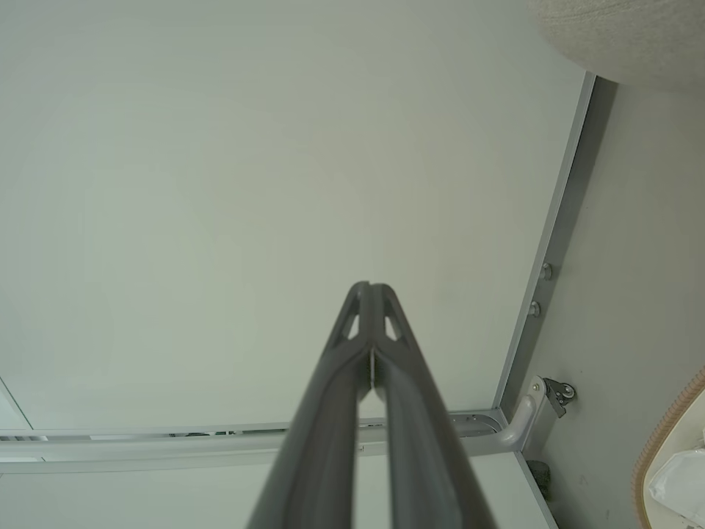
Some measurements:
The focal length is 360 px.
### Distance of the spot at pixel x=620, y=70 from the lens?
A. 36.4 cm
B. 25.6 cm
B. 25.6 cm

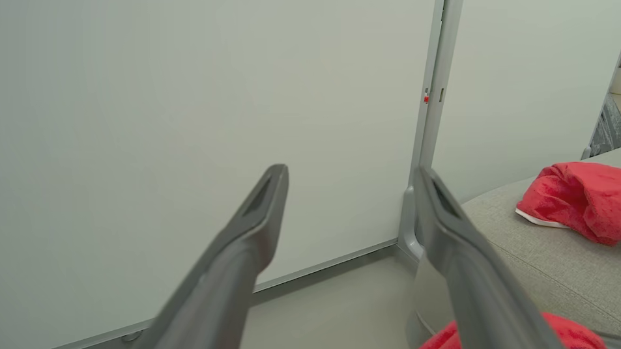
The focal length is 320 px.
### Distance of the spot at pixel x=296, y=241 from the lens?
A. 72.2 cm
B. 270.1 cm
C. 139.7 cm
A. 72.2 cm

